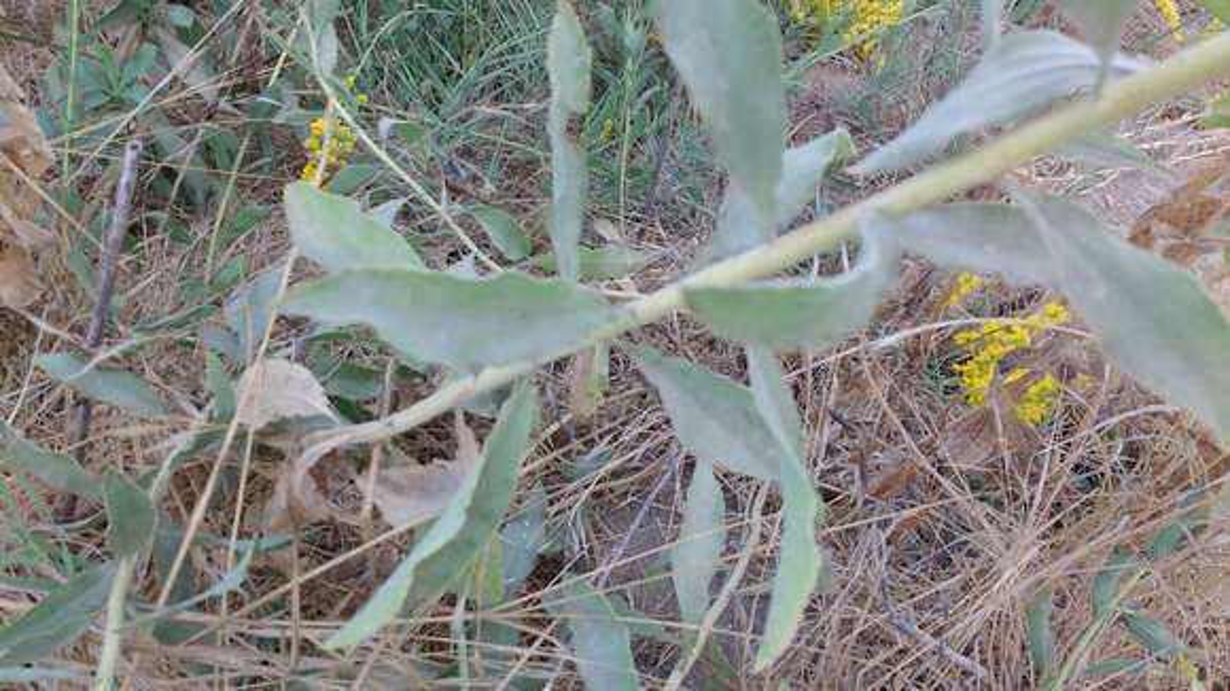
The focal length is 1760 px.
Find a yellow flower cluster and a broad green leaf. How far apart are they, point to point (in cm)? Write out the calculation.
Yellow flower cluster: pixel (999, 348), depth ≈ 70.6 cm
Broad green leaf: pixel (454, 312), depth ≈ 49.0 cm
Difference in the image plane ≈ 19.9 cm
Depth difference = 70.6 − 49.0 = 21.6 cm
Distance = √(difference in the image plane² + depth difference²) = √(19.9² + 21.6²) = 29.4 cm
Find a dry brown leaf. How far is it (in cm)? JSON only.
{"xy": [425, 484], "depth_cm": 58.3}
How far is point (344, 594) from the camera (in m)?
0.629
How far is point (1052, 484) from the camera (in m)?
0.729
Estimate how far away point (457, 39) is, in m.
0.877
